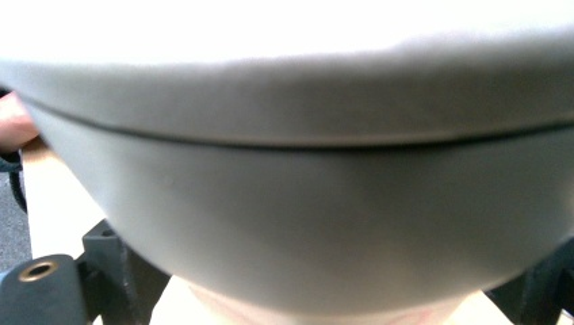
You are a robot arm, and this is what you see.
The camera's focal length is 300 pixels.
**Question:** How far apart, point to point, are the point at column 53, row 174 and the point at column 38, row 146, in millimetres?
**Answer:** 68mm

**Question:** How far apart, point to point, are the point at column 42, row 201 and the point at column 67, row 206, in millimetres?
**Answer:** 29mm

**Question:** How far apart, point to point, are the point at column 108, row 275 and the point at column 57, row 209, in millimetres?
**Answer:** 276mm

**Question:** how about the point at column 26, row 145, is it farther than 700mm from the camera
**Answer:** no

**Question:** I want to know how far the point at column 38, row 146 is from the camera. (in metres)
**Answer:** 0.359m

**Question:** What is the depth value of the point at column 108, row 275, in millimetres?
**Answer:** 73mm

